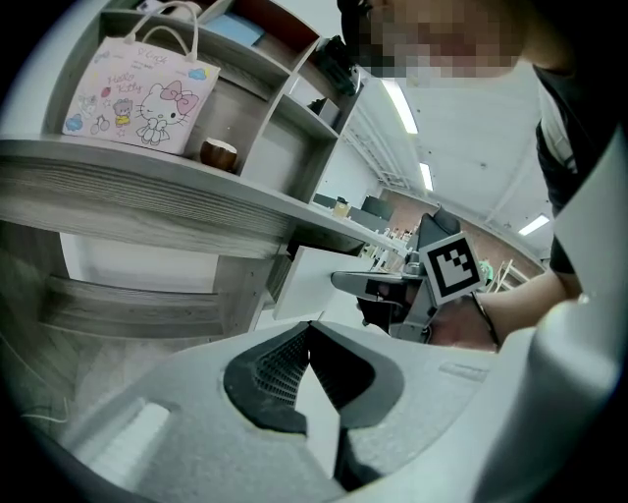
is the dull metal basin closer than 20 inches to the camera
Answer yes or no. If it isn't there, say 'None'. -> None
